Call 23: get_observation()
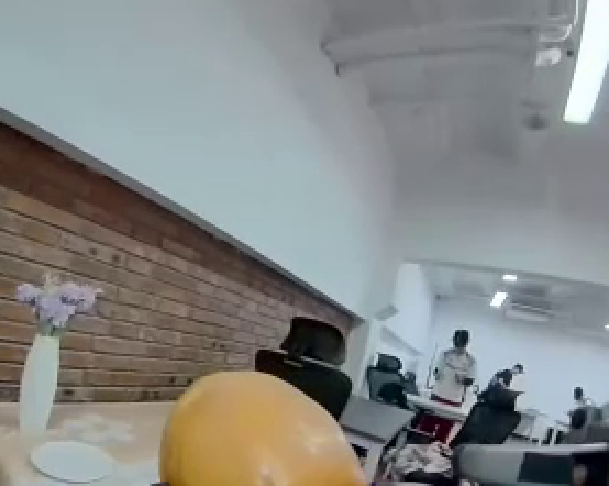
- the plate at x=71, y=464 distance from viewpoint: 0.42m
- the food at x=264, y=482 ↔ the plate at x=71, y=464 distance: 0.63m
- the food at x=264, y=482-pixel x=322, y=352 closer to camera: the food at x=264, y=482
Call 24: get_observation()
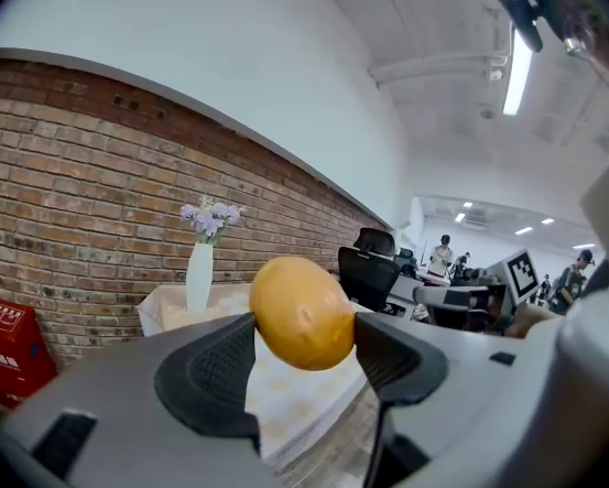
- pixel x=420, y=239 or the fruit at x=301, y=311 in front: the fruit at x=301, y=311
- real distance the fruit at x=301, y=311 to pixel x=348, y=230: 1.70m
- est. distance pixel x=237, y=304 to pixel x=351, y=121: 1.46m
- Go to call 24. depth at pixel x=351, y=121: 1.11m
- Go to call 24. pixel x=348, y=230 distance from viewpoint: 1.71m
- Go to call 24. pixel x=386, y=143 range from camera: 1.72m
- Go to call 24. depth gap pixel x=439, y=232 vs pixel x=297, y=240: 3.78m
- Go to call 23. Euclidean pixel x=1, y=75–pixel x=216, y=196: 0.81m
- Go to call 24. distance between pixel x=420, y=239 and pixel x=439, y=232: 0.73m
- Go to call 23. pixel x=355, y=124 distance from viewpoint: 2.57m
